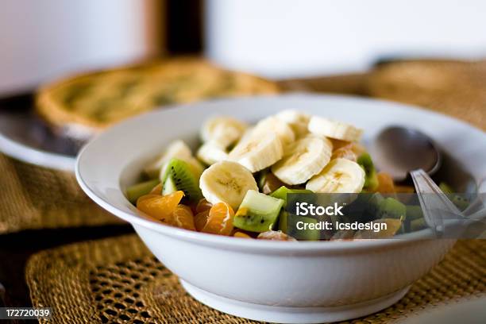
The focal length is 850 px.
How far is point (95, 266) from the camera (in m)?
0.506
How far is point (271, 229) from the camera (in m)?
0.442
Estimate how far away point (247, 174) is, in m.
0.469
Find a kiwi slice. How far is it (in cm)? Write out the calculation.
Position in the image: (257, 212)
Endpoints: (233, 222), (283, 201)
Size in the image = sqrt((283 - 233)^2 + (222 - 201)^2) = 54 px
Actual size ≈ 2.9 cm
Depth = focal length * actual size / size in the image = 850 * 2.9 / 54 = 45.6 cm
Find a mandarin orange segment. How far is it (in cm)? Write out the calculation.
Position in the image: (160, 205)
Endpoints: (136, 207), (179, 202)
Size in the image = sqrt((179 - 136)^2 + (207 - 202)^2) = 43 px
Actual size ≈ 2.3 cm
Depth = focal length * actual size / size in the image = 850 * 2.3 / 43 = 45.5 cm
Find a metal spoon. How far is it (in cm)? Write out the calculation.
Position in the image: (405, 152)
Endpoints: (372, 147), (441, 159)
Size in the image = sqrt((441 - 372)^2 + (159 - 147)^2) = 70 px
Actual size ≈ 4.5 cm
Depth = focal length * actual size / size in the image = 850 * 4.5 / 70 = 54.6 cm
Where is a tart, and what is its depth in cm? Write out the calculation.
Position in the image: (138, 93)
Endpoints: (36, 107), (274, 83)
Size in the image = sqrt((274 - 36)^2 + (107 - 83)^2) = 239 px
Actual size ≈ 22.0 cm
Depth = focal length * actual size / size in the image = 850 * 22.0 / 239 = 78.2 cm
